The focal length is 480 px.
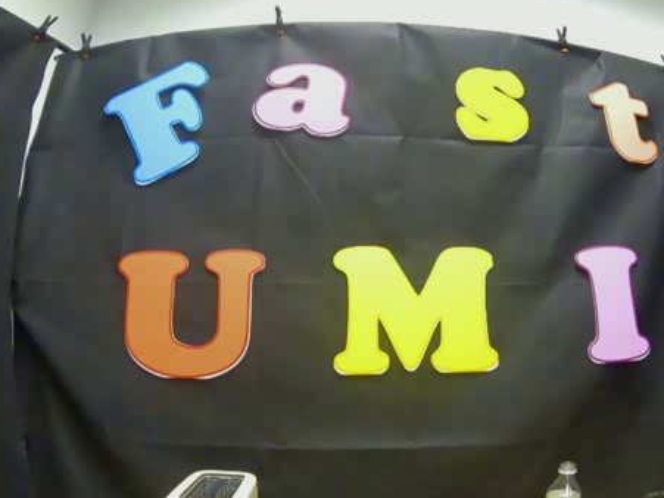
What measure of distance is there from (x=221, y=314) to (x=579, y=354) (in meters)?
0.76

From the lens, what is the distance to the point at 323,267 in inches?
38.02

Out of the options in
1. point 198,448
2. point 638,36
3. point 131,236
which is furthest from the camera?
point 638,36

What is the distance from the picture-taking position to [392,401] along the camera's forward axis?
2.901 ft

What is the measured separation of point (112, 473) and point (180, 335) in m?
0.38

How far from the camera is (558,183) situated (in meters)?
1.00

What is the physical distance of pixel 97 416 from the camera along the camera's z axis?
85.0 cm

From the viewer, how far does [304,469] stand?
83.7cm

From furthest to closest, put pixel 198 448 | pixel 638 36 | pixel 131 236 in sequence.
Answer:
1. pixel 638 36
2. pixel 131 236
3. pixel 198 448

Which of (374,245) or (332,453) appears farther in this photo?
(374,245)

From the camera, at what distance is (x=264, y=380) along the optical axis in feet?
2.93

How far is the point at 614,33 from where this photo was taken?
3.923 feet

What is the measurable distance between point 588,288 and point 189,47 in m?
1.17

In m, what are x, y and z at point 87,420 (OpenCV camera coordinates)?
(-0.526, 0.392, 0.841)

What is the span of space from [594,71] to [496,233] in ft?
2.21

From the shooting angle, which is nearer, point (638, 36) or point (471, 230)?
point (471, 230)

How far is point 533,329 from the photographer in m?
0.92

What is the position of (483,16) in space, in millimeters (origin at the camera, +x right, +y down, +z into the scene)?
(448, -825, 1227)

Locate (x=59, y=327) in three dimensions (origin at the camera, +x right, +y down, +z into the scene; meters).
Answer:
(-0.602, 0.173, 0.902)

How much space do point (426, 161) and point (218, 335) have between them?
2.032 feet

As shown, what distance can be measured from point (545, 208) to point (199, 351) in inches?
32.78

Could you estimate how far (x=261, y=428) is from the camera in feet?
2.83

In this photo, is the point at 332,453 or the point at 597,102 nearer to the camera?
the point at 332,453
